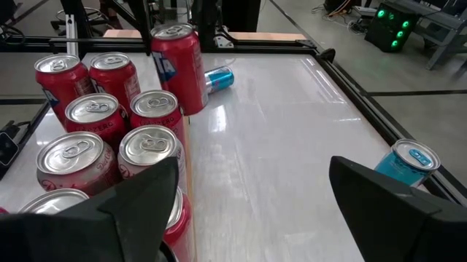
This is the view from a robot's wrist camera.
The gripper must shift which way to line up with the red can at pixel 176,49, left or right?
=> left
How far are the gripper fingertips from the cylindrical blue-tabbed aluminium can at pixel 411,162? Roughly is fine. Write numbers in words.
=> twenty-seven centimetres
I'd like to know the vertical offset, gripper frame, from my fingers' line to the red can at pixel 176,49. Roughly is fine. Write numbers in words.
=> up five centimetres
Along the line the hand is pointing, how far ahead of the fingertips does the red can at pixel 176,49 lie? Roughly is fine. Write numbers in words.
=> nineteen centimetres
